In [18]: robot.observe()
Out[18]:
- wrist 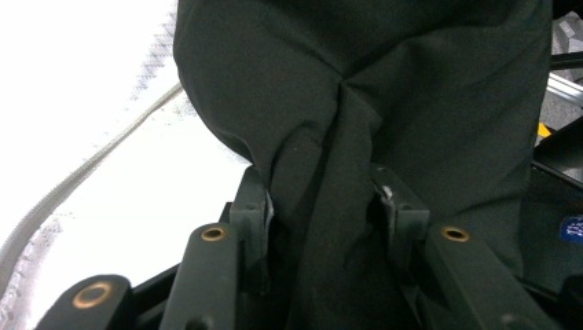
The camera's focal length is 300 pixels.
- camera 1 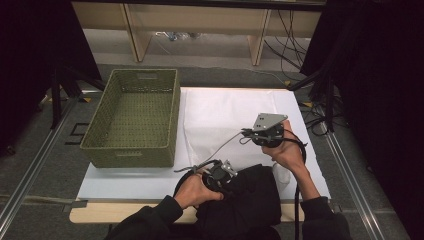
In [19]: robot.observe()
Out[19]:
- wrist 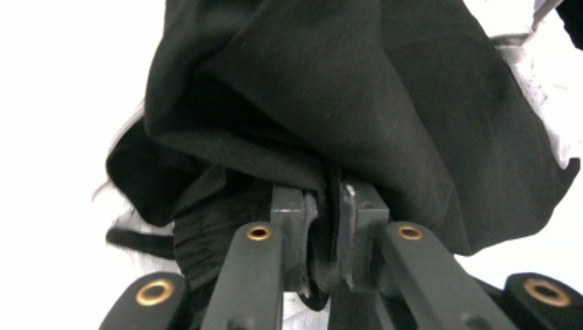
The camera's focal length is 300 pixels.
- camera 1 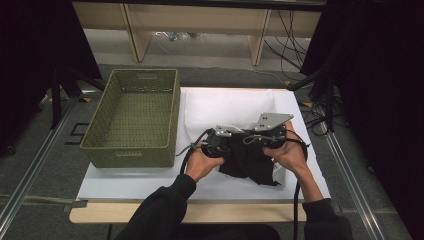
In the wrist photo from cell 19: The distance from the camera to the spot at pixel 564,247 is 174 millimetres.
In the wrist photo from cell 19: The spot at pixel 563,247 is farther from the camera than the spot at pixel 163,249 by 57 millimetres.
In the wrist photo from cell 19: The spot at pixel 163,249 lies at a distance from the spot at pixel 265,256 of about 72 millimetres.
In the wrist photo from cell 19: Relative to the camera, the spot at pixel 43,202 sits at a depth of 157 millimetres.
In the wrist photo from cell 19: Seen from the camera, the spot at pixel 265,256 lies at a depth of 63 millimetres.
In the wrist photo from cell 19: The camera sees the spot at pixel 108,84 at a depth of 201 millimetres.
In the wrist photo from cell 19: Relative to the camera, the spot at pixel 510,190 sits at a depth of 167 millimetres.
